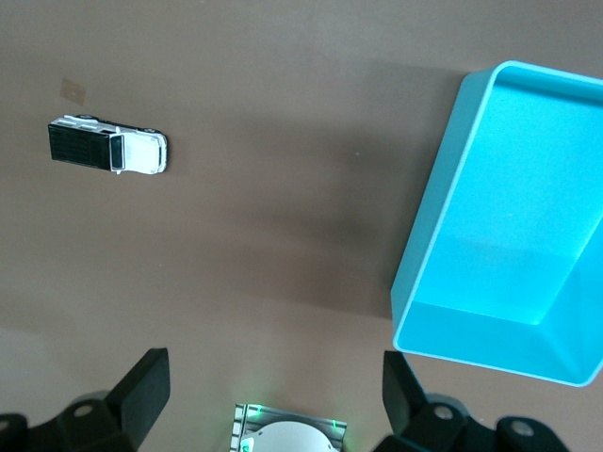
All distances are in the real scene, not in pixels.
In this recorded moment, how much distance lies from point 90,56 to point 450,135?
0.42 metres

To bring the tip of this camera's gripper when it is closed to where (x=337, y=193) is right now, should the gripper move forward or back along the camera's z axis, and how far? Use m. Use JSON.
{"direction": "forward", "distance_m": 0.299}

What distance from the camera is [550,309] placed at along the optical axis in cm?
50.3

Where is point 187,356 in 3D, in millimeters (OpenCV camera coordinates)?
(-189, 211, 594)

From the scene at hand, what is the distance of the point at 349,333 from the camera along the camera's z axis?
54.9 centimetres

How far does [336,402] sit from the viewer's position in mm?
609

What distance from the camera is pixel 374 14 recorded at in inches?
14.99

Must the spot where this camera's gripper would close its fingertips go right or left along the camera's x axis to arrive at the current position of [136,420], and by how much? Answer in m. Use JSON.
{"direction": "left", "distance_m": 0.045}

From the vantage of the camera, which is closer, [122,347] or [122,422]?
[122,422]

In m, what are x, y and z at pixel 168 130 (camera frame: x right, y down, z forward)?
(-0.167, -0.120, 0.448)

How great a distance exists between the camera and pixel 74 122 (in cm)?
41.9

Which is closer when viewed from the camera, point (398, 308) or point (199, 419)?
point (398, 308)

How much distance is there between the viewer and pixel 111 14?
401 mm

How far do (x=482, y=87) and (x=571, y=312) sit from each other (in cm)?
33.2

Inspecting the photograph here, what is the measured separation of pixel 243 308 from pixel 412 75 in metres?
0.39

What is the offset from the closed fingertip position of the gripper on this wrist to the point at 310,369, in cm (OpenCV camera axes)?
(2.2, 16.9, 42.0)

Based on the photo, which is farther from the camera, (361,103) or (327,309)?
(327,309)

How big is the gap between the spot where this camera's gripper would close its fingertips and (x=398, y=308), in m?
0.31

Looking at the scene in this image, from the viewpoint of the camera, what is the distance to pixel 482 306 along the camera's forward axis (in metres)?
0.51

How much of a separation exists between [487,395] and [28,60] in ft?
2.60

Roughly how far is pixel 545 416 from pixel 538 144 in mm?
453

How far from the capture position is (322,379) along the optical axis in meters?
0.59

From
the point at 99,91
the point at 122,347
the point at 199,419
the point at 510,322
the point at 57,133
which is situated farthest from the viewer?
the point at 199,419

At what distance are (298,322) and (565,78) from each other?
16.89 inches

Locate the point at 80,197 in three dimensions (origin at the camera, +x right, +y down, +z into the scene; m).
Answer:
(-0.305, -0.041, 0.494)

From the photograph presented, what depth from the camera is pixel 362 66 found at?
401mm

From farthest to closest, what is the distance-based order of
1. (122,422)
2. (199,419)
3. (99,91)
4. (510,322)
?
(199,419)
(510,322)
(99,91)
(122,422)
